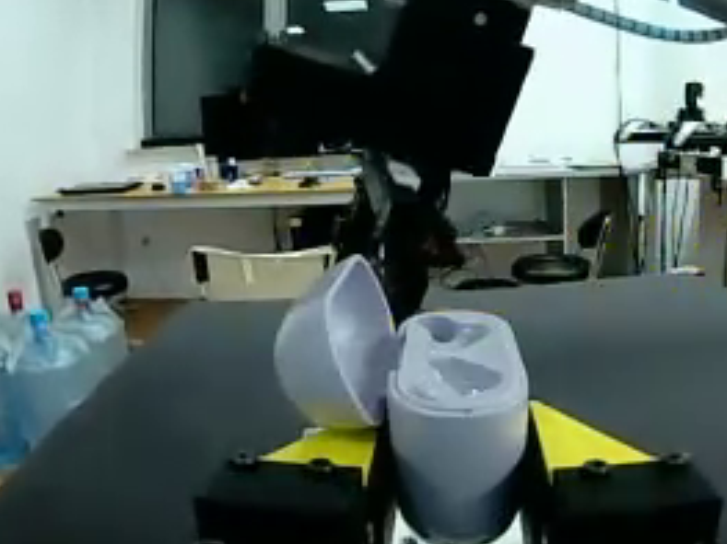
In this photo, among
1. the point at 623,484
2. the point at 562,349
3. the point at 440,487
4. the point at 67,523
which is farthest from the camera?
the point at 562,349

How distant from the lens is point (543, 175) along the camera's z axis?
7.535 ft

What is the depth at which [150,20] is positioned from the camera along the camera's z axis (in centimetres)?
285.3

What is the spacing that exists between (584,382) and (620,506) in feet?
1.29

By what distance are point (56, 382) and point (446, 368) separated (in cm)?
169.5

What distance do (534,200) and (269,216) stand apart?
50.35 inches

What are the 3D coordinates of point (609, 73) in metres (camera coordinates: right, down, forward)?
(1.185, -0.955, 2.524)

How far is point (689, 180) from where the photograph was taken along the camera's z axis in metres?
2.16

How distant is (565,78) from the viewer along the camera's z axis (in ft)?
8.42

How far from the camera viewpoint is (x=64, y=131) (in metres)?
2.58

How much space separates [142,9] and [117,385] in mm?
2897

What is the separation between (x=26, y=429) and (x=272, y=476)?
5.985 feet

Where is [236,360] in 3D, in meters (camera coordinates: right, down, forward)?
(-0.121, 0.085, 0.542)

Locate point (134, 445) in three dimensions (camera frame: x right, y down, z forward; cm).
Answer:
(-16.9, 12.9, 38.9)

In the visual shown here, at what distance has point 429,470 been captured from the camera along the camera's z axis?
10.2cm

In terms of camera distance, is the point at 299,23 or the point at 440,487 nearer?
the point at 440,487

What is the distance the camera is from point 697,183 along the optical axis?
2.14 meters

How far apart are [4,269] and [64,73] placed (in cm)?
102.9

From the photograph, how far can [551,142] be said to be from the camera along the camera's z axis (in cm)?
263.0

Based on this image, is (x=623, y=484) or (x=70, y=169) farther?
(x=70, y=169)

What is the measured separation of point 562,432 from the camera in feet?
0.34

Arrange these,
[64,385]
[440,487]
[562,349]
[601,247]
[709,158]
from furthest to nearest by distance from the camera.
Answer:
[601,247] > [709,158] > [64,385] > [562,349] > [440,487]

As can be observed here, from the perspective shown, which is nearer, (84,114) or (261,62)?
(261,62)
